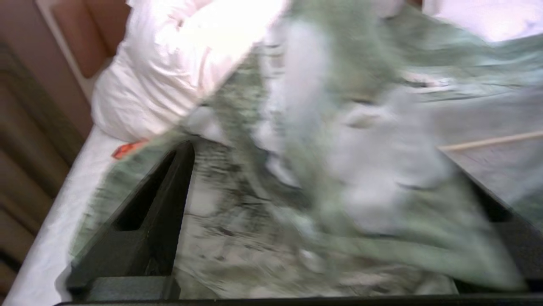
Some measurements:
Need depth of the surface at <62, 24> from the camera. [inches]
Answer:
About 44.5 in.
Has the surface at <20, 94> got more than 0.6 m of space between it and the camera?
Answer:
Yes
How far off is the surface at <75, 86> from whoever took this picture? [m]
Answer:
1.594 m or so.
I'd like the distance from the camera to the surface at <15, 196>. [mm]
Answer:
1335 mm or so.
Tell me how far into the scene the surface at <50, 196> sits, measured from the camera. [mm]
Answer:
The surface at <50, 196> sits about 1552 mm away.
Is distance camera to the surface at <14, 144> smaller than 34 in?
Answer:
No
